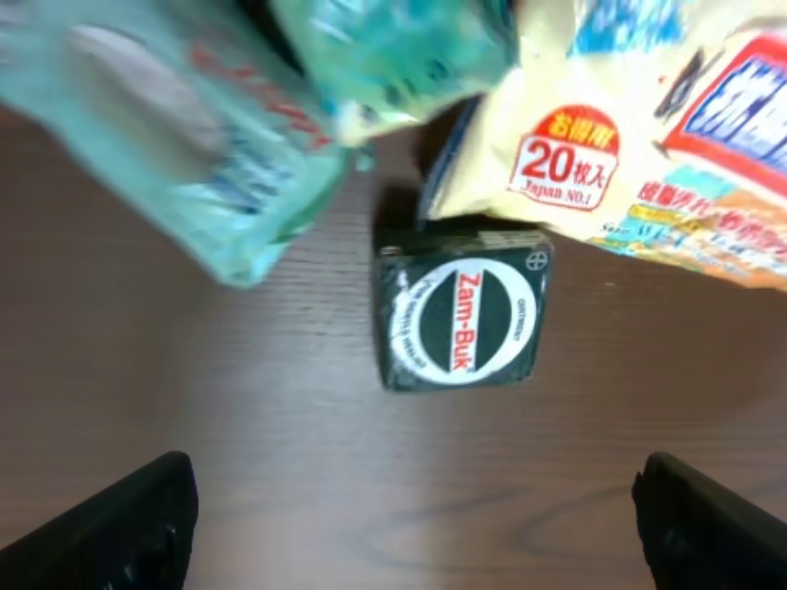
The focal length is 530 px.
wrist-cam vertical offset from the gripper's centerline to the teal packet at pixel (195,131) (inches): up 1.9
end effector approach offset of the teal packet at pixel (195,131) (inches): 3.1
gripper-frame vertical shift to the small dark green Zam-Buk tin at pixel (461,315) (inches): down 0.8
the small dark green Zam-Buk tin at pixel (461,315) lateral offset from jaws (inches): right 0.7
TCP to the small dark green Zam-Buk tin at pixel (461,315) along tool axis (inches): 4.1
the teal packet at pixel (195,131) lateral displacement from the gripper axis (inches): left 2.3
